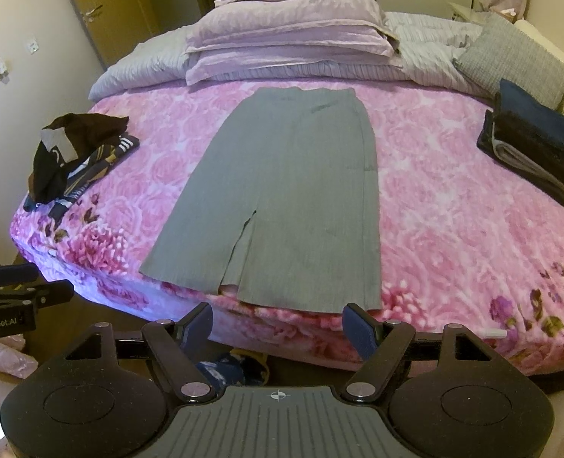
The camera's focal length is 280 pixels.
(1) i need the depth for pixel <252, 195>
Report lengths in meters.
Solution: About 0.602 m.
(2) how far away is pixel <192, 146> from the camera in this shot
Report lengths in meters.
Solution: About 0.743 m.
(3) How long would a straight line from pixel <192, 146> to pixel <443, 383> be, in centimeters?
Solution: About 79.8 cm.
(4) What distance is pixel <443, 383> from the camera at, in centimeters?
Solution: About 5.3 cm.
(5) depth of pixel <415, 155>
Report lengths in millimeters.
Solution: About 620 mm.
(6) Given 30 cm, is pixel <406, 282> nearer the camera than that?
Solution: No.
